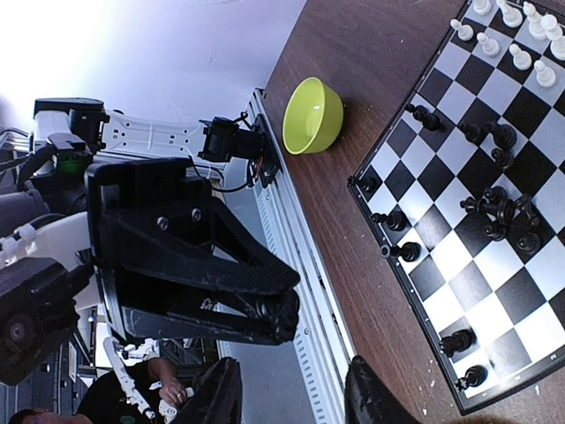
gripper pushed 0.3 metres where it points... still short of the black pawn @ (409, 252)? No
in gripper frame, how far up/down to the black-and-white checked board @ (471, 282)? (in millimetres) 45 millimetres down
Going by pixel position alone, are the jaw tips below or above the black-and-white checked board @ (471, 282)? Below
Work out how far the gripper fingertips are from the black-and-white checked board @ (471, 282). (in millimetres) Approximately 179 millimetres
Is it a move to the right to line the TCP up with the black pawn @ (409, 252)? Yes
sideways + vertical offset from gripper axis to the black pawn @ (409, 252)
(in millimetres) 107 millimetres right / 49 millimetres down
